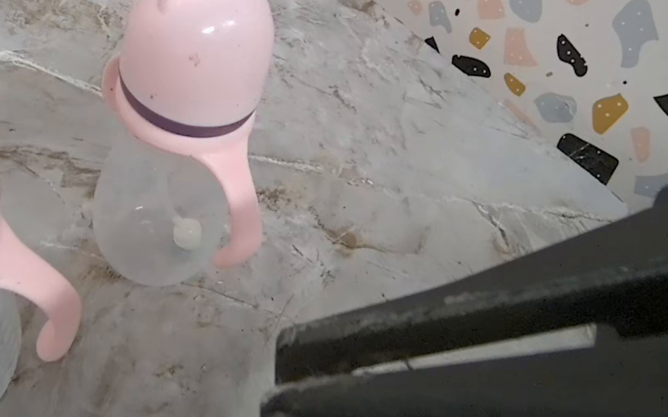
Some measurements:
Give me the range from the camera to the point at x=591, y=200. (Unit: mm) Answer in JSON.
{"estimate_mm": 549}
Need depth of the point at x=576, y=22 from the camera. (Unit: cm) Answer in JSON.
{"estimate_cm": 60.1}
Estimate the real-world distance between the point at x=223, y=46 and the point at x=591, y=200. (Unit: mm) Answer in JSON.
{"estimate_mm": 431}
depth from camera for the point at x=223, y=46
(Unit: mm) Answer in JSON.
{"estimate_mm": 209}
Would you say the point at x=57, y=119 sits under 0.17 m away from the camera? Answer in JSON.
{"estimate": false}
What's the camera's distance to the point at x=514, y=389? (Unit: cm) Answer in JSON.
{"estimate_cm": 9.2}
